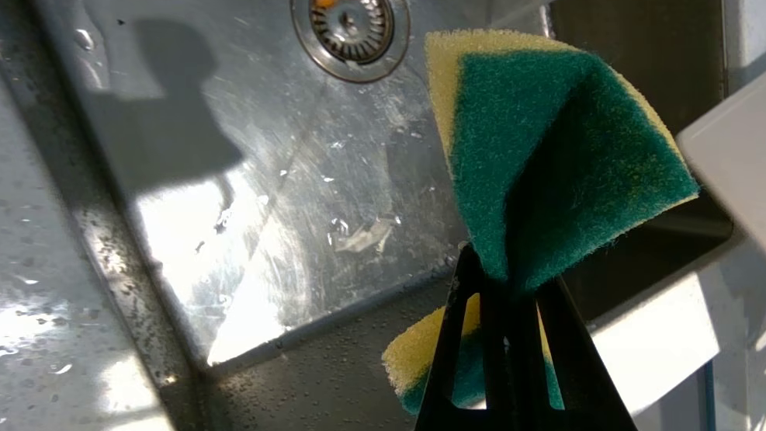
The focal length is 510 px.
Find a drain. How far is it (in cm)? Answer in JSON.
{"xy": [349, 20], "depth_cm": 47.1}
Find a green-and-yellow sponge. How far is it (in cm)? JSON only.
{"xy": [566, 164], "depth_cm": 10.0}
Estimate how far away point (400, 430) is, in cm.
33.0
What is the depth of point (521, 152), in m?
0.100
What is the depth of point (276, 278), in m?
0.463
